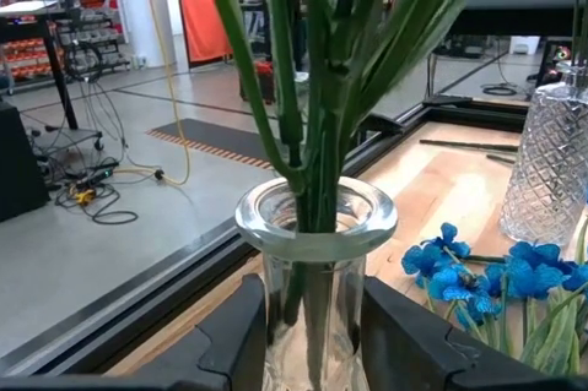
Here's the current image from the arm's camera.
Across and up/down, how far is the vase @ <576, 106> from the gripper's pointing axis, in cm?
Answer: 18.8 right / 4.0 up
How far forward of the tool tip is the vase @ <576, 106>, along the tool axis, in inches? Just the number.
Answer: 6.9
